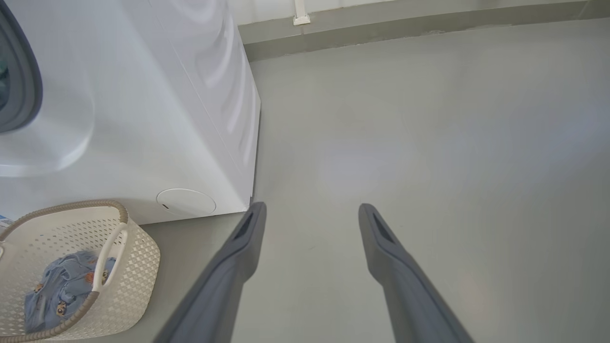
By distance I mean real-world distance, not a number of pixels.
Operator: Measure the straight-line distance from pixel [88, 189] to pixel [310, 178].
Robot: 0.412 m
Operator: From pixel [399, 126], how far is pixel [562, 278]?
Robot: 0.412 m
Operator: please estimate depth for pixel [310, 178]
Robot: 0.535 m
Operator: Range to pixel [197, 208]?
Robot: 0.471 m
